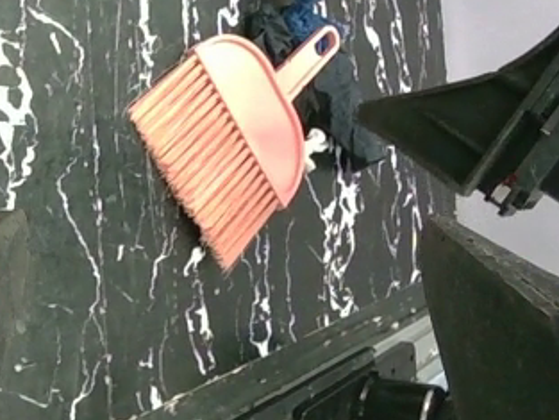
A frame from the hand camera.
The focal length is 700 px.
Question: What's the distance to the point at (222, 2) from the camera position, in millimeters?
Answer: The depth is 444mm.

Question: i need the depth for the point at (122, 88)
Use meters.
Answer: It's roughly 0.372m from the lens.

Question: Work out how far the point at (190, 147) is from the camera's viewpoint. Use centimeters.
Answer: The camera is 40.7cm from the point at (190, 147).

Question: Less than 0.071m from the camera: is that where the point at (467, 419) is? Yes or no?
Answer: no

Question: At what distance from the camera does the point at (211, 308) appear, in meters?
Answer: About 0.436m from the camera.

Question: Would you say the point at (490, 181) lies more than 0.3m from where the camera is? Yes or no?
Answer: yes

